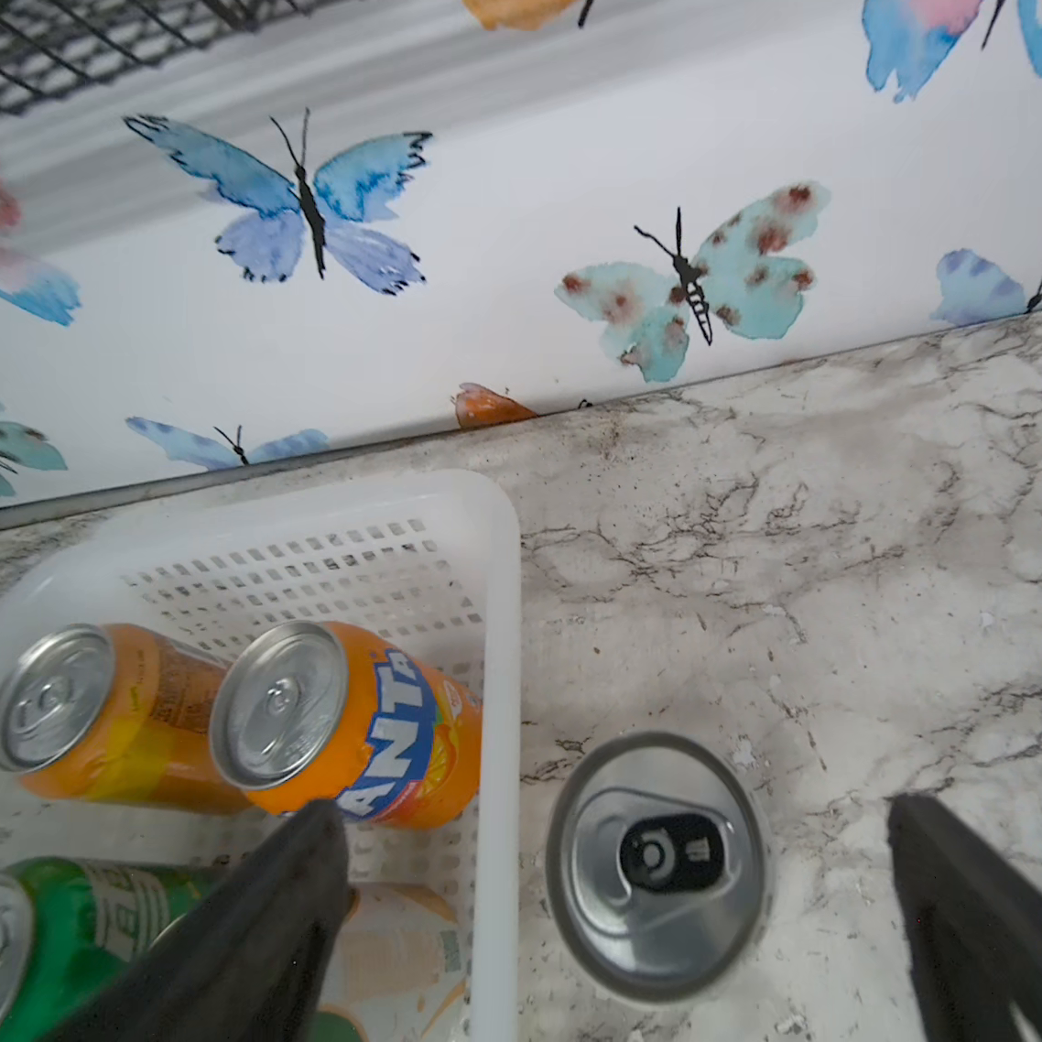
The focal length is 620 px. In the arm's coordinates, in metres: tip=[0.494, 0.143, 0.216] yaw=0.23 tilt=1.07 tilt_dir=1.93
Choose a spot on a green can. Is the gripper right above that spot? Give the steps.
Green can: pixel (15, 948)
Going straight down, the gripper lands at: (663, 874)
Gap right in the image ≈ -0.214 m
Gap up in the image ≈ -0.016 m
Image right, in the arm's axes = (cos(yaw), sin(yaw)) = (cos(0.23), sin(0.23)) = (0.974, 0.228)
Image up, in the arm's axes = (-sin(yaw), cos(yaw)) = (-0.228, 0.974)
Move = gap right × image right + gap up × image up = -0.214 × (0.974, 0.228) + (-0.016) × (-0.228, 0.974) = (-0.205, -0.064) m
New position = tip + move = (0.494, 0.143) + (-0.205, -0.064) = (0.289, 0.079) m
Distance to move = √((-0.205)² + (-0.064)²) = 0.215 m
Lined up (within 0.02 m)? 0.215 ≥ 0.02, so no
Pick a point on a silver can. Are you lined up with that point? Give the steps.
Silver can: pixel (656, 826)
Going straight down, the gripper lands at: (663, 874)
Gap right in the image ≈ -0.002 m
Gap up in the image ≈ 0.010 m
Image right, in the arm's axes = (cos(yaw), sin(yaw)) = (cos(0.23), sin(0.23)) = (0.974, 0.228)
Image up, in the arm's axes = (-sin(yaw), cos(yaw)) = (-0.228, 0.974)
Move = gap right × image right + gap up × image up = -0.002 × (0.974, 0.228) + 0.010 × (-0.228, 0.974) = (-0.004, 0.009) m
New position = tip + move = (0.494, 0.143) + (-0.004, 0.009) = (0.490, 0.152) m
Distance to move = √((-0.004)² + 0.009²) = 0.010 m
Lined up (within 0.02 m)? 0.010 < 0.02, so yes
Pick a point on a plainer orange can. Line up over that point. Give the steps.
Plainer orange can: pixel (100, 715)
Going straight down, the gripper lands at: (663, 874)
Gap right in the image ≈ -0.216 m
Gap up in the image ≈ 0.052 m
Image right, in the arm's axes = (cos(yaw), sin(yaw)) = (cos(0.23), sin(0.23)) = (0.974, 0.228)
Image up, in the arm's axes = (-sin(yaw), cos(yaw)) = (-0.228, 0.974)
Move = gap right × image right + gap up × image up = -0.216 × (0.974, 0.228) + 0.052 × (-0.228, 0.974) = (-0.222, 0.001) m
New position = tip + move = (0.494, 0.143) + (-0.222, 0.001) = (0.272, 0.144) m
Distance to move = √((-0.222)² + 0.001²) = 0.222 m
Already lined up (within 0.02 m)? 0.222 ≥ 0.02, so no
